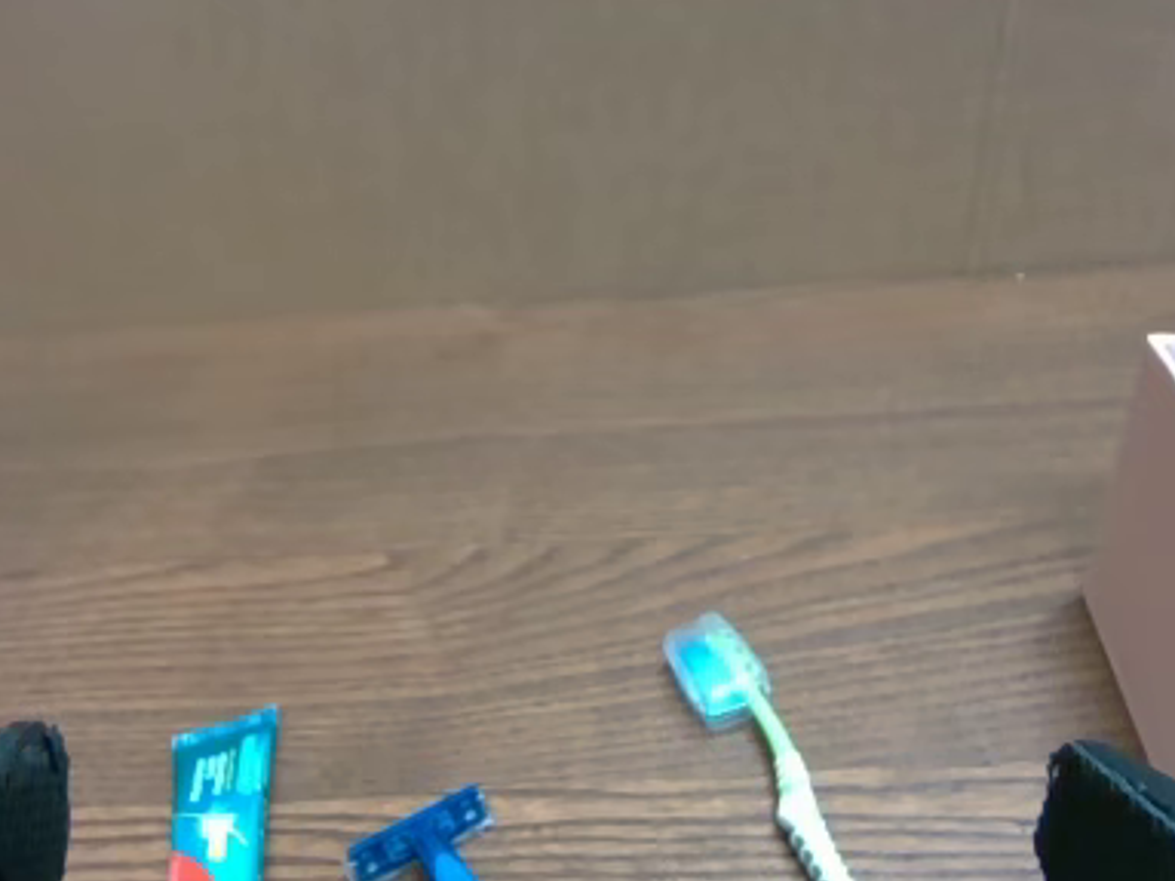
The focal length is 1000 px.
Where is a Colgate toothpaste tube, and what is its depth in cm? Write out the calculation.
Pixel: (222, 756)
Edge pixels: (172, 837), (261, 841)
Apparent size = √((261 − 172)² + (841 − 837)²) = 89 px
Actual size ≈ 2.6 cm
Depth = focal length × actual size / apparent size = 1000 × 2.6 / 89 = 29.2 cm
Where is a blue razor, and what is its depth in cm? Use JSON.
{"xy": [452, 821], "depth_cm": 28.2}
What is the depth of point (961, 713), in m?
0.31
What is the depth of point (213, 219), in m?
0.59
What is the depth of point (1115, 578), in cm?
32.5
